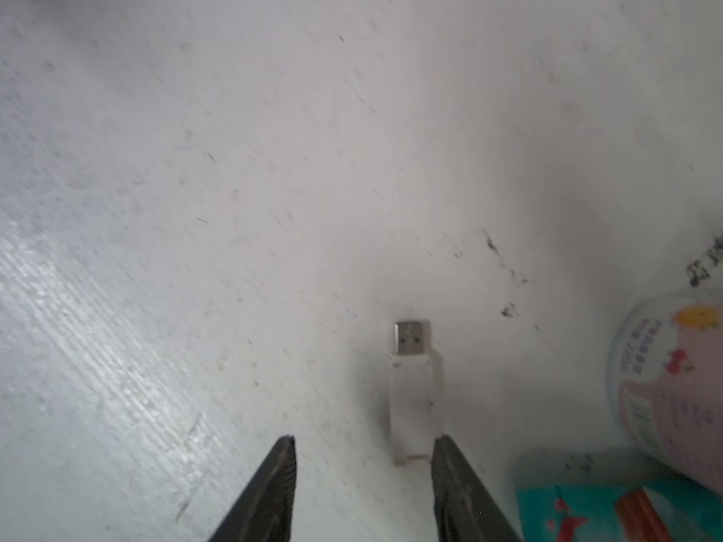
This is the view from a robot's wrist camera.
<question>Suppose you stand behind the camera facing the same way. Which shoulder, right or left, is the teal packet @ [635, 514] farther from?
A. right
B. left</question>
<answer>B</answer>
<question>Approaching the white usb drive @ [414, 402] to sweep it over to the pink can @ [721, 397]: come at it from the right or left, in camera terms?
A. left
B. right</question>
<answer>A</answer>
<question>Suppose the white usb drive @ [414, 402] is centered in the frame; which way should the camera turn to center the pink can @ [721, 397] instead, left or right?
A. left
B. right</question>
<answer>B</answer>
